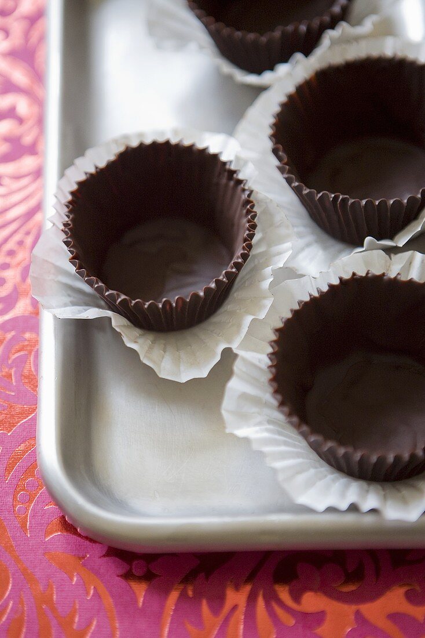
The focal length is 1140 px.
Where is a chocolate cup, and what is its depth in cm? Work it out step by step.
Pixel: (157, 202)
Opposite edges: (80, 275), (245, 183)
Size in the image = √((245 − 80)² + (275 − 183)²) = 189 px
Real size ≈ 6.9 cm
Distance = focal length × real size ÷ size in the image = 1140 × 6.9 ÷ 189 = 41.6 cm
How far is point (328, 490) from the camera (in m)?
0.366
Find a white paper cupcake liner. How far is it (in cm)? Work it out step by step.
Pixel: (179, 343)
Opposite edges: (36, 247), (268, 289)
Size in the image = √((268 − 36)² + (289 − 247)²) = 236 px
Real size ≈ 8.5 cm
Distance = focal length × real size ÷ size in the image = 1140 × 8.5 ÷ 236 = 41.1 cm
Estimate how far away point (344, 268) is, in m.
0.401
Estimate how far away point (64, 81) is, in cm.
46.0
